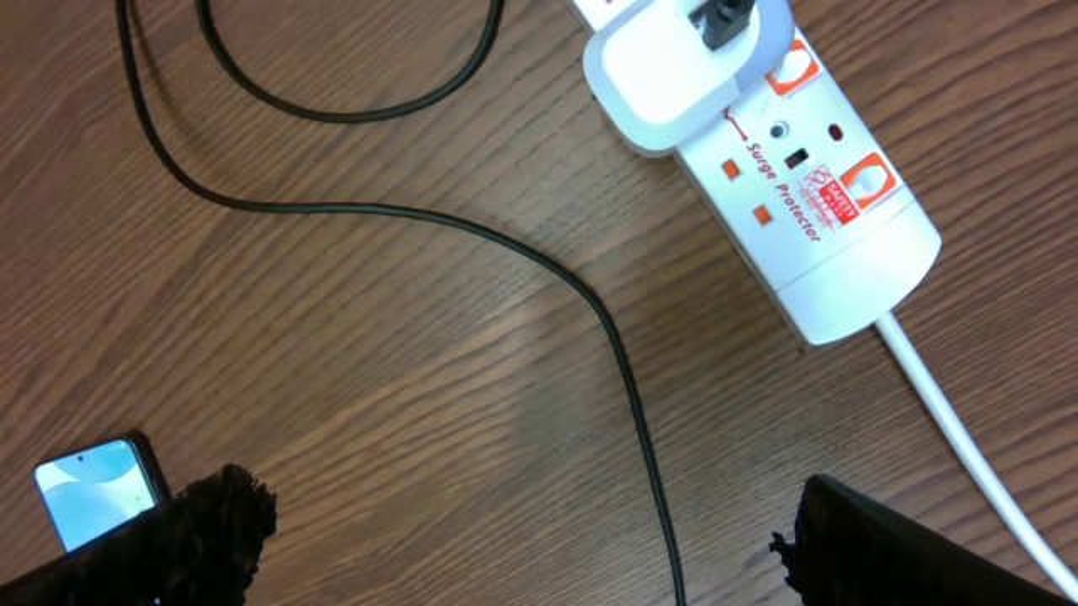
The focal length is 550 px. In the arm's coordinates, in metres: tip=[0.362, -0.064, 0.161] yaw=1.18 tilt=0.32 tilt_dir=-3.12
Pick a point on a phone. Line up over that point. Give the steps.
Phone: at (103, 485)
Where the gripper would land: (583, 327)
Error right in the image: about -0.270 m
Error up in the image: about -0.099 m
Image right, in the arm's axes = (cos(yaw), sin(yaw)) = (cos(1.18), sin(1.18)) = (0.381, 0.925)
Image up, in the arm's axes = (-sin(yaw), cos(yaw)) = (-0.925, 0.381)
Move = error right * image right + error up * image up = -0.270 * (0.381, 0.925) + (-0.099) * (-0.925, 0.381) = (-0.011, -0.287) m
New position = tip + move = (0.362, -0.064) + (-0.011, -0.287) = (0.351, -0.351) m
Length of the move = sqrt((-0.011)^2 + (-0.287)^2) = 0.287 m
Lined up before moving (within 0.02 m)? 0.287 >= 0.02, so no
